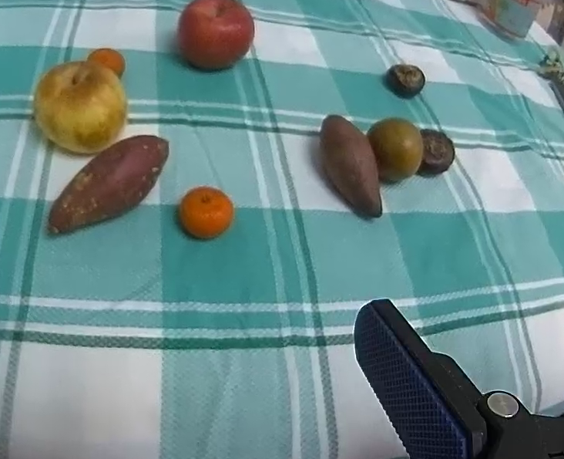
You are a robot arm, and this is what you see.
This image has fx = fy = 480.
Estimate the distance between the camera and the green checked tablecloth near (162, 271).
0.277 metres.
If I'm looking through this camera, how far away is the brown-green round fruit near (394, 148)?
0.352 metres.
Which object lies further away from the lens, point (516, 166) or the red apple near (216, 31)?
Point (516, 166).
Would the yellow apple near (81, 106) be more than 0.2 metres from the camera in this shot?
Yes.
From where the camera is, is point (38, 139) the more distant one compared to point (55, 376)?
Yes.
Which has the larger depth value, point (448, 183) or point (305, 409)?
Point (448, 183).
